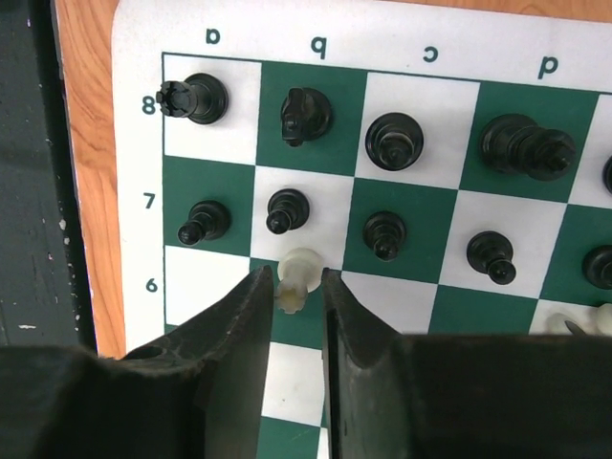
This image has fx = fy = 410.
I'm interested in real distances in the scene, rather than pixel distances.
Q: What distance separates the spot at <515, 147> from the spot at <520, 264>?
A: roughly 53 millimetres
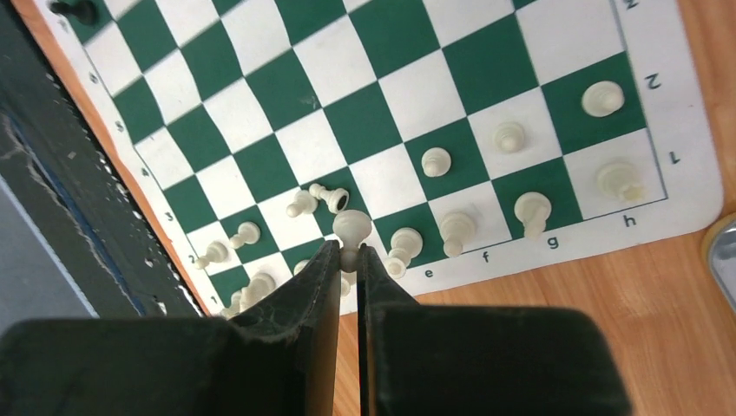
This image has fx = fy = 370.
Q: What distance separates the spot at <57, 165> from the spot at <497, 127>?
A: roughly 343 millimetres
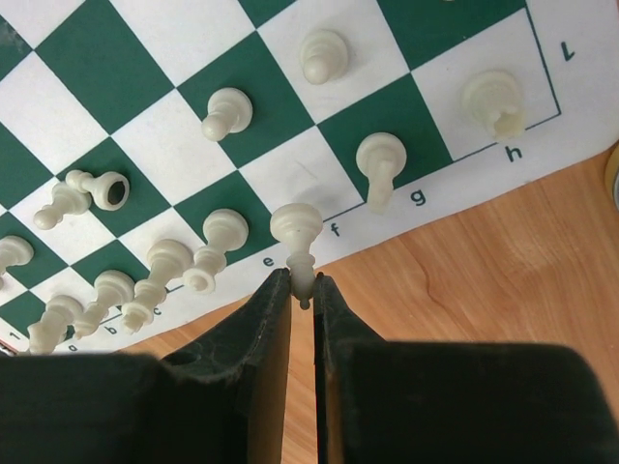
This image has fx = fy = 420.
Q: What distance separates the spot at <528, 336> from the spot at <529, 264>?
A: roughly 46 millimetres
